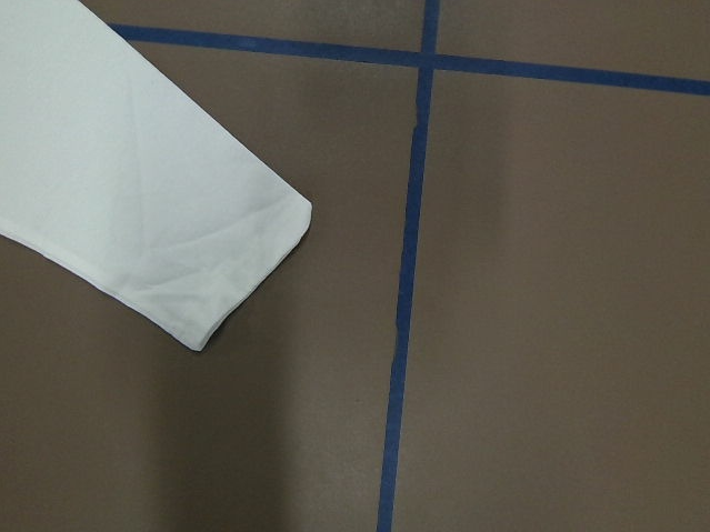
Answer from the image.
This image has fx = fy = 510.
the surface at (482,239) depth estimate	34 cm
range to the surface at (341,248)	34 cm
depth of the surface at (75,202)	34 cm
